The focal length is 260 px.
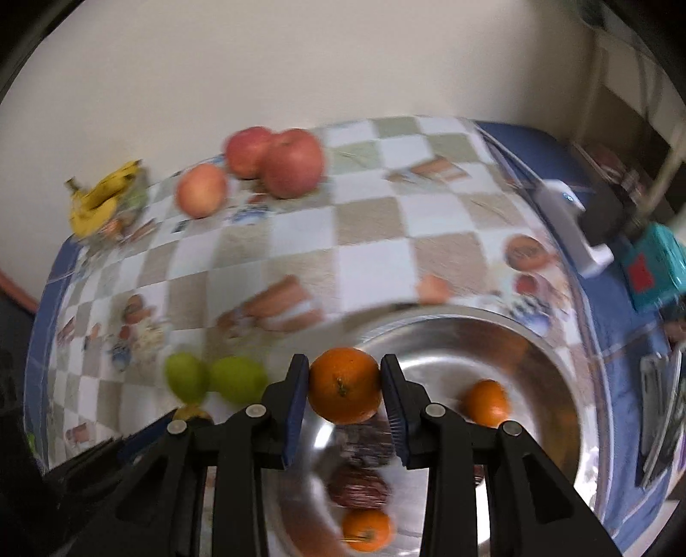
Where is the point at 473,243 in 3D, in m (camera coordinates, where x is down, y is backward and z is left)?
(-0.047, -0.218, -0.122)

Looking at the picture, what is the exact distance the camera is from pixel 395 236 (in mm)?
234

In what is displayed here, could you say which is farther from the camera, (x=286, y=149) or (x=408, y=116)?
(x=408, y=116)

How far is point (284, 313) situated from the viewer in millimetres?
224

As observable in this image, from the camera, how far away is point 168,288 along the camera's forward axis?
0.26 meters

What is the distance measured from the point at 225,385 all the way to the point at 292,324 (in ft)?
0.25

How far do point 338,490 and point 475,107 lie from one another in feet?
1.73

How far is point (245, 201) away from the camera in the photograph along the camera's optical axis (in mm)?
307

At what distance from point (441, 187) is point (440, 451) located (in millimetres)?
280

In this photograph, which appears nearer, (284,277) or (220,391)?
(220,391)

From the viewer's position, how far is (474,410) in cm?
14.8

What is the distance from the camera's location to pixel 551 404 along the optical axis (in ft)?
0.47

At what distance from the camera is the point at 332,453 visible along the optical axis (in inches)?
6.69

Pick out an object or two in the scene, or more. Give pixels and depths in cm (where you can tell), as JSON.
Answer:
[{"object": "silver bowl", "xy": [558, 386], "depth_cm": 13.9}, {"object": "teal box", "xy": [656, 266]}]

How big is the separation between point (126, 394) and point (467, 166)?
1.656 feet

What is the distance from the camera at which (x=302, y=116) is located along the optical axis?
1.122 ft

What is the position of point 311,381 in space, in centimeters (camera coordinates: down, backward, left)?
(4.1, -11.9, 1.4)

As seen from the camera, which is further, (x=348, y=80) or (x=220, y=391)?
(x=348, y=80)
